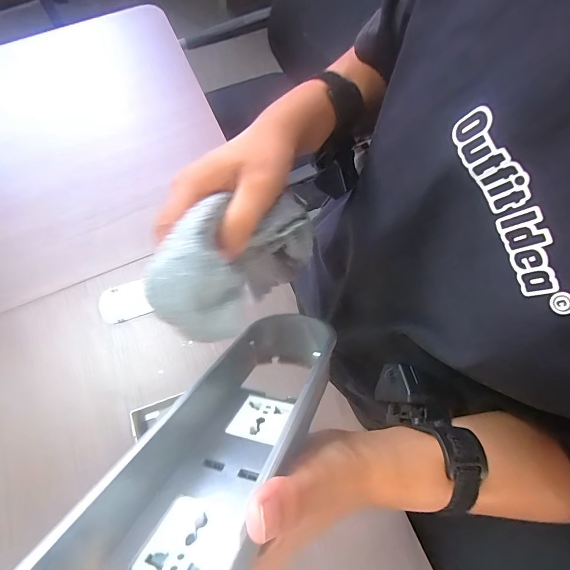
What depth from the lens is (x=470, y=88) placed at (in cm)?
19.8

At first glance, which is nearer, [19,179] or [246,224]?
[246,224]

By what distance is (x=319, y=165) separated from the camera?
341 millimetres

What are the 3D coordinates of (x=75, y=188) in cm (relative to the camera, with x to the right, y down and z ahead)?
(-39.2, -18.1, 68.3)

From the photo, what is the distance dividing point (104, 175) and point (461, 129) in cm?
68.2

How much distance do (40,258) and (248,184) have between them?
2.000ft

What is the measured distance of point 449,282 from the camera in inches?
9.42

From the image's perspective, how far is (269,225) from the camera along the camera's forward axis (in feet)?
0.801

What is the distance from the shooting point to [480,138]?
194 millimetres

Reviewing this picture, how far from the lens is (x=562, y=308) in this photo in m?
0.179

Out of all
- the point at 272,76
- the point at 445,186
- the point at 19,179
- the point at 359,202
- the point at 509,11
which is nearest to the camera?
the point at 509,11

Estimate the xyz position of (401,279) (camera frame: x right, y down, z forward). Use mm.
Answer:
(88, -4, 276)

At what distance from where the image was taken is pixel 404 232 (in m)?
0.259

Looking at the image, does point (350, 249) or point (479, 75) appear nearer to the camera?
point (479, 75)

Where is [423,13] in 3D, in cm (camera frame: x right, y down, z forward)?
(8.9, -17.4, 23.3)

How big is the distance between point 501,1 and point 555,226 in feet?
0.381

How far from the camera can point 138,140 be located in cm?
74.6

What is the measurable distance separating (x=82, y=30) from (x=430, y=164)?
102.7cm

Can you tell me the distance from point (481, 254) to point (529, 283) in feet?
0.104

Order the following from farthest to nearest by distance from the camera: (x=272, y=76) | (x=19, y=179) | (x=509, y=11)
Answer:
(x=272, y=76)
(x=19, y=179)
(x=509, y=11)

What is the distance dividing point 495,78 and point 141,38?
35.43 inches

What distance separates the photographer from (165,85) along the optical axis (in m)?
0.800
